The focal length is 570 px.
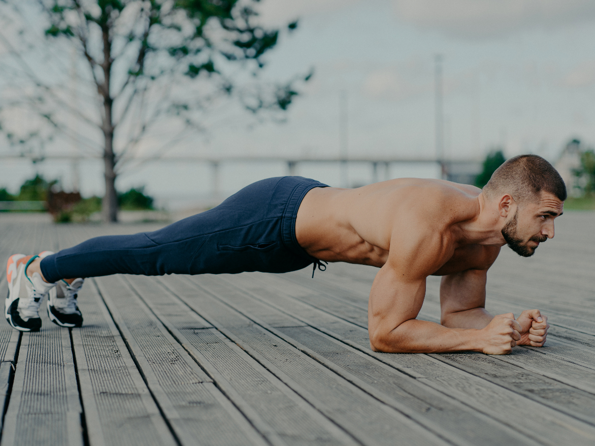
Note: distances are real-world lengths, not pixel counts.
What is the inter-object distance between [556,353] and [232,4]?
10832 millimetres

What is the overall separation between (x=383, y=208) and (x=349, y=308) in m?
1.26

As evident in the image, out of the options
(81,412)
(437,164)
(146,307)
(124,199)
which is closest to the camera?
(81,412)

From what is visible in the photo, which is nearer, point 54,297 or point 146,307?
point 54,297

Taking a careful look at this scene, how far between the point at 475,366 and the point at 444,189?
25.6 inches

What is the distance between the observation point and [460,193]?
2.17 metres

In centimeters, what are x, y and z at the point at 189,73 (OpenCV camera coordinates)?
(-231, -321, 1219)

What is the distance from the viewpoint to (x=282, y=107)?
41.7 ft

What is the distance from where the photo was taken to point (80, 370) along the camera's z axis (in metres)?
1.97

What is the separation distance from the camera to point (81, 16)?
1181 cm

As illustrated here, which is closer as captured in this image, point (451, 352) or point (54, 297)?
point (451, 352)

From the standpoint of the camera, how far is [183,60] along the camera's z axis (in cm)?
1228

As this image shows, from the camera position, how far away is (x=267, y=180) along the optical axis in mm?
2463

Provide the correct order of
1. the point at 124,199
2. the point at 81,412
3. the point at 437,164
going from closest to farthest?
the point at 81,412, the point at 124,199, the point at 437,164

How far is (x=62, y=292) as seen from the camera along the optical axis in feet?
8.75

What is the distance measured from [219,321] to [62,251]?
2.68 feet

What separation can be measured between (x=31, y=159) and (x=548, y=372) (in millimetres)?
12679

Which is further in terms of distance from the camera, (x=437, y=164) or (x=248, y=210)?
(x=437, y=164)

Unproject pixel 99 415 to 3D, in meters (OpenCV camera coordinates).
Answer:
(-0.54, 0.52, 1.54)

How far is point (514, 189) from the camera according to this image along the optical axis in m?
2.04

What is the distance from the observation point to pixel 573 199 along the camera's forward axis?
79.5 ft

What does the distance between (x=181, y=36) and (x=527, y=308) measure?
417 inches

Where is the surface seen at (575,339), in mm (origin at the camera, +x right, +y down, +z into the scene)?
(1205, 504, 2460)
